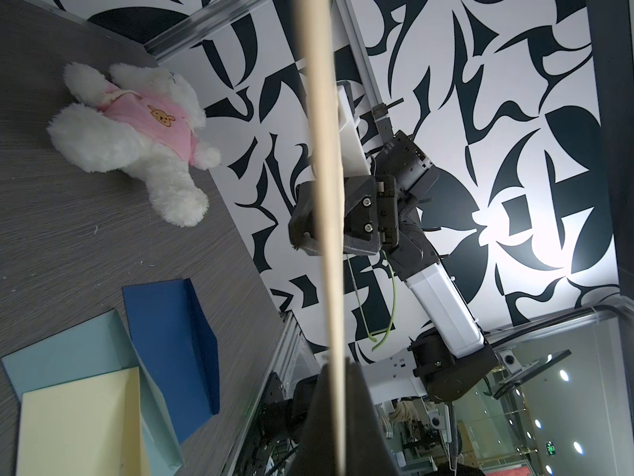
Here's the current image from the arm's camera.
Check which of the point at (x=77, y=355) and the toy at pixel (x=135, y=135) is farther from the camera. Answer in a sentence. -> The more distant is the toy at pixel (x=135, y=135).
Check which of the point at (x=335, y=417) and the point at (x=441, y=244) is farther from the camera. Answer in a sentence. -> The more distant is the point at (x=441, y=244).
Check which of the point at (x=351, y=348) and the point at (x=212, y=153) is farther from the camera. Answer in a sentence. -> The more distant is the point at (x=351, y=348).
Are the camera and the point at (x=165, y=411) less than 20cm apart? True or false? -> False.
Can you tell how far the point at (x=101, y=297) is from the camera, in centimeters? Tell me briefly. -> Approximately 36.9cm.
